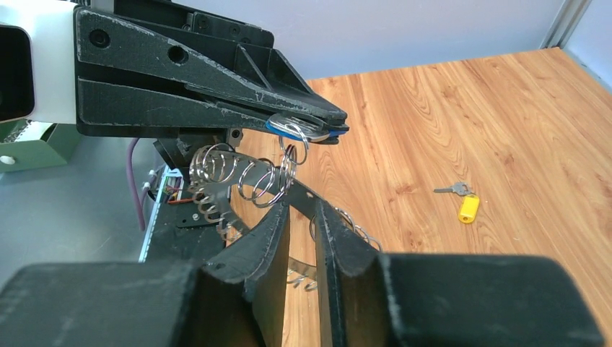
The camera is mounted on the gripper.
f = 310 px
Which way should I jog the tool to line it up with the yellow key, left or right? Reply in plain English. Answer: The yellow key is positioned to the gripper's right.
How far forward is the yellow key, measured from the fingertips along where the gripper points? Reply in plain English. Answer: For the fingertips to be even with the yellow key, the arm must advance 16.3 centimeters.
